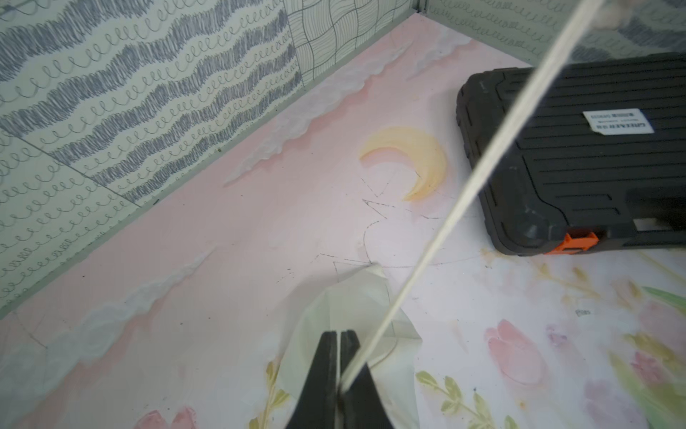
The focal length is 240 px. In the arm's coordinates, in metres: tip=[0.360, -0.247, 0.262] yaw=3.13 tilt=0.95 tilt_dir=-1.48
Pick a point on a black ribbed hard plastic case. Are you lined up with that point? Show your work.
Black ribbed hard plastic case: pixel (582, 191)
Going straight down, the gripper lands at: (367, 341)
Gap right in the picture ≈ 0.269 m
Gap up in the picture ≈ 0.149 m
Picture right, in the arm's axes = (cos(yaw), sin(yaw)) = (cos(3.13), sin(3.13)) = (-1.000, 0.012)
Picture up, in the arm's axes = (-sin(yaw), cos(yaw)) = (-0.012, -1.000)
Move = gap right * picture right + gap up * picture up = 0.269 * (-1.000, 0.012) + 0.149 * (-0.012, -1.000) = (-0.271, -0.146) m
Goal = tip + move = (0.360, -0.247) + (-0.271, -0.146) = (0.089, -0.393) m
Length of the move = sqrt((-0.271)^2 + (-0.146)^2) = 0.308 m
Lined up (within 0.02 m)? 0.308 >= 0.02, so no
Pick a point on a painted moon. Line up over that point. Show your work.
Painted moon: pixel (406, 139)
Going straight down, the gripper lands at: (367, 341)
Gap right in the picture ≈ 0.089 m
Gap up in the picture ≈ 0.313 m
Picture right, in the arm's axes = (cos(yaw), sin(yaw)) = (cos(3.13), sin(3.13)) = (-1.000, 0.012)
Picture up, in the arm's axes = (-sin(yaw), cos(yaw)) = (-0.012, -1.000)
Move = gap right * picture right + gap up * picture up = 0.089 * (-1.000, 0.012) + 0.313 * (-0.012, -1.000) = (-0.093, -0.312) m
Goal = tip + move = (0.360, -0.247) + (-0.093, -0.312) = (0.267, -0.559) m
Length of the move = sqrt((-0.093)^2 + (-0.312)^2) = 0.326 m
Lined up before moving (within 0.02 m)? 0.326 >= 0.02, so no
